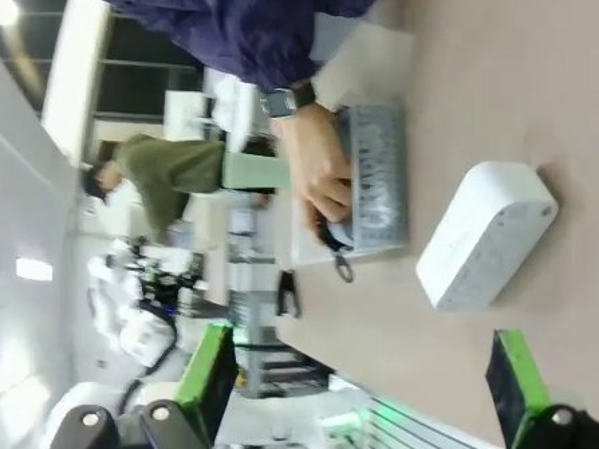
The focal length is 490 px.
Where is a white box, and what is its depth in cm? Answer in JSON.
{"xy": [503, 208], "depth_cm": 33.1}
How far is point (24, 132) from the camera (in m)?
3.37
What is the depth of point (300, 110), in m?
0.61
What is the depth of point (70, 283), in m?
4.56
